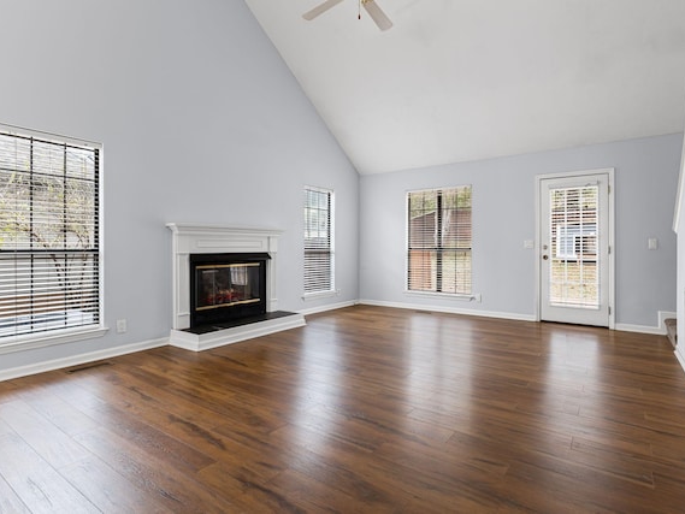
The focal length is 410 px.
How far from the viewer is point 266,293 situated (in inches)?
234

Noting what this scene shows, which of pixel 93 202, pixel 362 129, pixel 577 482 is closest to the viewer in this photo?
pixel 577 482

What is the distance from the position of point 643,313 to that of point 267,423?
511 cm

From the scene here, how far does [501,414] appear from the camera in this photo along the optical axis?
268 cm

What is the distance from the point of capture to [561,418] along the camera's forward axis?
2.61 meters

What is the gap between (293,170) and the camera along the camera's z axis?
21.0 ft

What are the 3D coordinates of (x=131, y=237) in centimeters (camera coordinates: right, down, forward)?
(-221, -20, 439)

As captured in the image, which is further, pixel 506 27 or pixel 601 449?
pixel 506 27

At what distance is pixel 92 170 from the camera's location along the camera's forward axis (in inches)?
164

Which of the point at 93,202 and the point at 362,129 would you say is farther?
the point at 362,129

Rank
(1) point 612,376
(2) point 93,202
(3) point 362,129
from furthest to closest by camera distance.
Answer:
(3) point 362,129
(2) point 93,202
(1) point 612,376

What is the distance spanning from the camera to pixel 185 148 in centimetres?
488

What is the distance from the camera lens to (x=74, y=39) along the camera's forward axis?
12.8 feet

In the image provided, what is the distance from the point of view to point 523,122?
18.5 ft

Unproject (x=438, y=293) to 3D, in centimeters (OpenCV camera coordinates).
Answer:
(166, 62, 704)

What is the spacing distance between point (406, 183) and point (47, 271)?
5418 millimetres

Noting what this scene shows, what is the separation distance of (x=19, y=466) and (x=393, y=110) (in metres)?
5.78

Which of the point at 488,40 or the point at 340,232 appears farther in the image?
the point at 340,232

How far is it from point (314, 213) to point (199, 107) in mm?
2578

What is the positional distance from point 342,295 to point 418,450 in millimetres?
5372

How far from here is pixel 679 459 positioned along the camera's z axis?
6.87 feet

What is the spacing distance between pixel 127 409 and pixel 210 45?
4290 mm

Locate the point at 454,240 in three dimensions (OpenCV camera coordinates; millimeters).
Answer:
(1901, -286, 6917)
